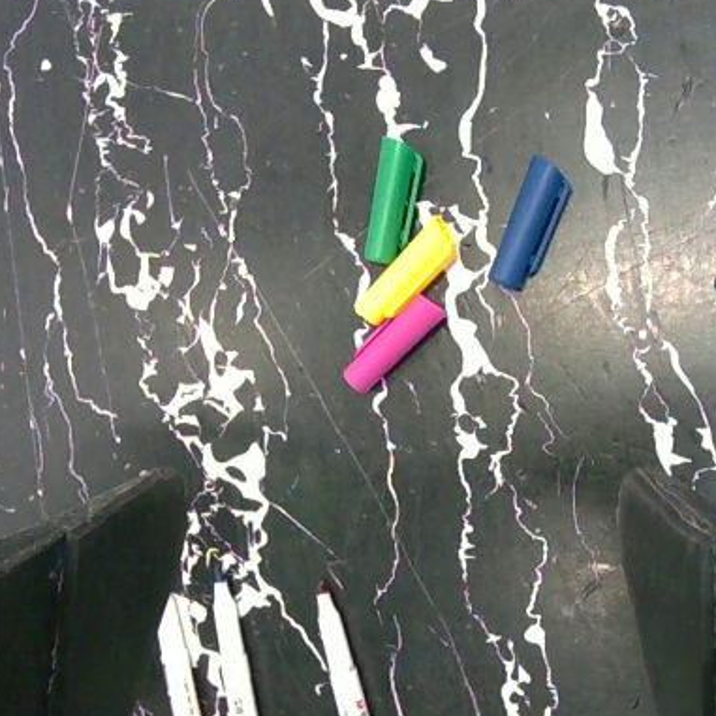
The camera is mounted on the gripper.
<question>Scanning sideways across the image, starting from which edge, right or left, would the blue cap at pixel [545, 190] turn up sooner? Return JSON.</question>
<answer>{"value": "right"}</answer>
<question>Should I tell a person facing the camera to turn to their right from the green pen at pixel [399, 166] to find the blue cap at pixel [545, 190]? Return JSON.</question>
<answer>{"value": "no"}</answer>
